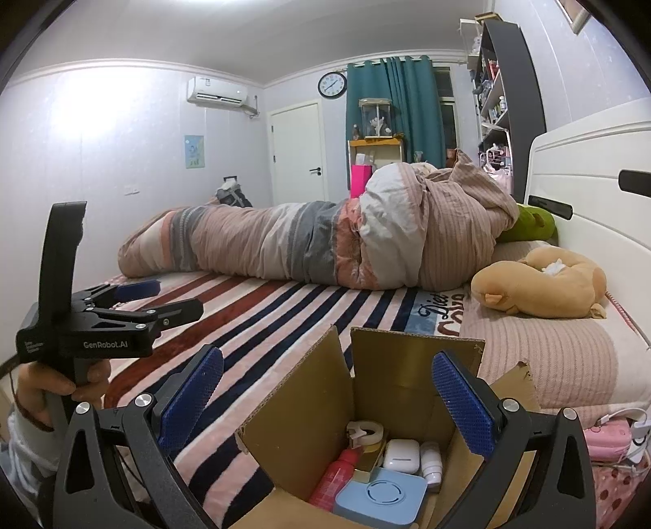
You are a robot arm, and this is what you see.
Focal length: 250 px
closest to lens, the point at x=288, y=215 or the point at x=203, y=98 ... the point at x=288, y=215
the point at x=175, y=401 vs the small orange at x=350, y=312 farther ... not found
point-to-point distance the point at x=404, y=101–the point at x=145, y=291 ... 310.2 cm
the red bottle depth (from camera) ... 20.2 cm
tape dispenser in frame ... yes
